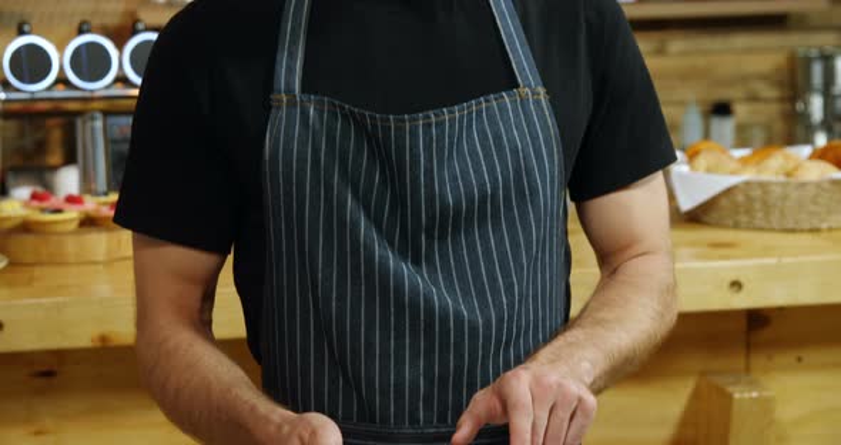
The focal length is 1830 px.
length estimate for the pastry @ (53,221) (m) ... 0.08
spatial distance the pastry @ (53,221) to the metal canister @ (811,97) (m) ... 2.08
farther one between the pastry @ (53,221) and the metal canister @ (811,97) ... metal canister
